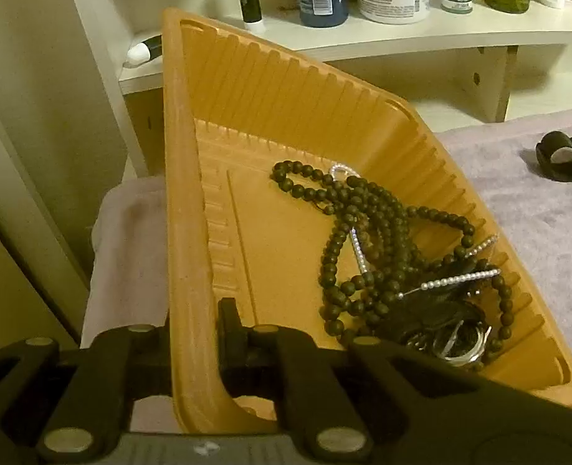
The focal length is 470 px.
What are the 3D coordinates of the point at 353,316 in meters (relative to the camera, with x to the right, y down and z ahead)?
(0.037, 0.045, 0.244)

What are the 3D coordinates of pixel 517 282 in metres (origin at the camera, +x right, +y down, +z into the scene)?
(0.117, 0.026, 0.211)

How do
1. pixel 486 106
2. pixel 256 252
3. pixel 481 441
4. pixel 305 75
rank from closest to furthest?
pixel 481 441, pixel 256 252, pixel 305 75, pixel 486 106

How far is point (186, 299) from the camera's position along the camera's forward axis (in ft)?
0.36

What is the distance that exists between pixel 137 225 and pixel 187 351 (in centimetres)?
28.5

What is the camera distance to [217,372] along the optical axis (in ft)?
0.33

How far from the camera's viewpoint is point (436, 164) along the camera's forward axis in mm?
289

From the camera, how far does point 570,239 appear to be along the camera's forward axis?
342 millimetres

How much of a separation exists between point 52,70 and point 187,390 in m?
0.43

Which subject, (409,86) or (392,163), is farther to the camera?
(409,86)

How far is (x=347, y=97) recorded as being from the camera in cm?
31.5

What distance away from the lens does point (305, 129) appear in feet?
1.07

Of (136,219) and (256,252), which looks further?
(136,219)

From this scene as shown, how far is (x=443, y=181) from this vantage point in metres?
0.28

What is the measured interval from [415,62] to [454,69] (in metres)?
0.05

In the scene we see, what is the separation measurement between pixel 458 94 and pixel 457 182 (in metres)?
0.23

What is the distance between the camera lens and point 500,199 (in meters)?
0.38

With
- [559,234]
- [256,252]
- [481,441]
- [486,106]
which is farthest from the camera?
[486,106]

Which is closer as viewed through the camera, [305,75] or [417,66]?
[305,75]

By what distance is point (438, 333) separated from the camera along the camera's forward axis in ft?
0.72

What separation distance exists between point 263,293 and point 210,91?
0.14 meters

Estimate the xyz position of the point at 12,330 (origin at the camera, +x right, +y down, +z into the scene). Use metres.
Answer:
(-0.346, 0.134, 0.512)

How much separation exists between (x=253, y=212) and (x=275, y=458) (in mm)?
216
